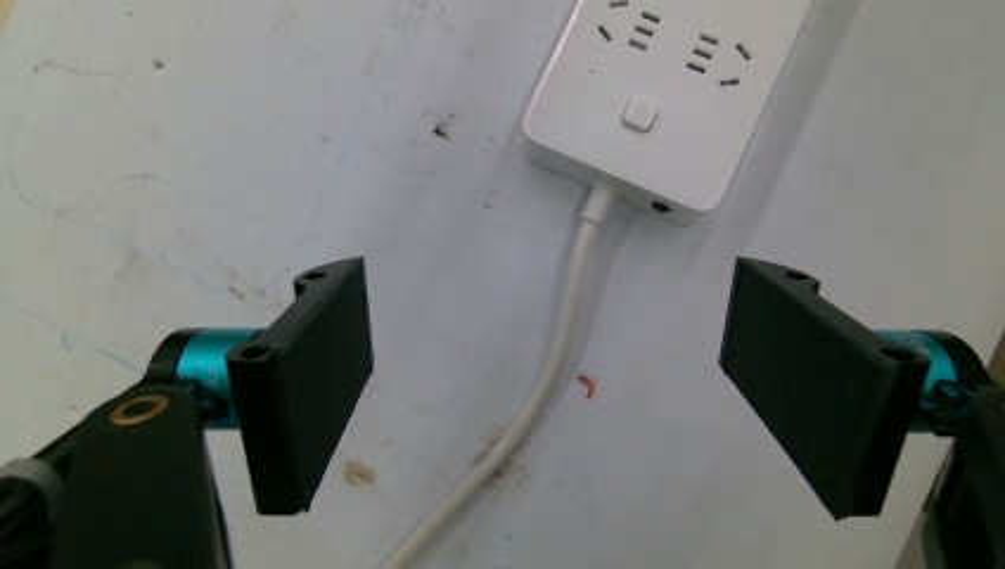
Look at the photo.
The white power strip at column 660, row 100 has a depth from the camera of 8.2 in.
